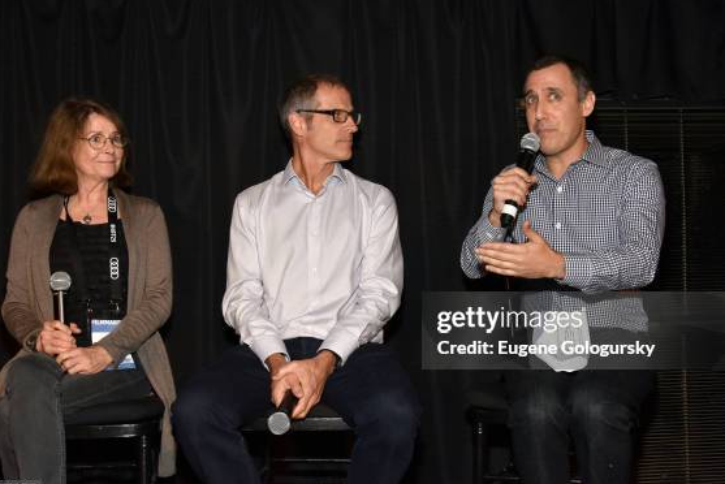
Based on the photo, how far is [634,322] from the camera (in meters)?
2.80

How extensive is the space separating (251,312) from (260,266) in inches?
8.0

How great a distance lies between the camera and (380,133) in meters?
3.66

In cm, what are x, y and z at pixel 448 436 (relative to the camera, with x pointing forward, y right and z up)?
(367, 35, -78)

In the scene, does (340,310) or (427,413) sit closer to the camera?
(340,310)

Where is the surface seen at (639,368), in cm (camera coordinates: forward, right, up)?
(266, 81, -37)

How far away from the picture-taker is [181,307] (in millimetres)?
3612

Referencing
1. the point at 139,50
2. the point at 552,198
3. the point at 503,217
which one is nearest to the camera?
the point at 503,217

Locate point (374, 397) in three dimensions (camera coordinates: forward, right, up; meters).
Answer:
(2.64, 0.03, -0.45)

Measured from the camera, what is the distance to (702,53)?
12.2ft

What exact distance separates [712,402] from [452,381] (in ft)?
3.68

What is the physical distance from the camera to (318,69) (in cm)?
366

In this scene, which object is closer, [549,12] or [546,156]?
[546,156]

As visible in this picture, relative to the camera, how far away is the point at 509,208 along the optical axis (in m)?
2.41

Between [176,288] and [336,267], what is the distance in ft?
2.81

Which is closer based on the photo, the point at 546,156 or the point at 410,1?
the point at 546,156

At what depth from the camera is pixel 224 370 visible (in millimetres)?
2823

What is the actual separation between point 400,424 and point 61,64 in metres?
2.04

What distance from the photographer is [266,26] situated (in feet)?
11.9

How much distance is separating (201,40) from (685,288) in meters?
2.23

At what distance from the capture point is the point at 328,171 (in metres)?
3.21

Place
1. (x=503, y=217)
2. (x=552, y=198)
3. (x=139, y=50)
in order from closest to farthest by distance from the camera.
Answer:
(x=503, y=217) < (x=552, y=198) < (x=139, y=50)

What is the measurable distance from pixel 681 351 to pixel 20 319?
2.59m
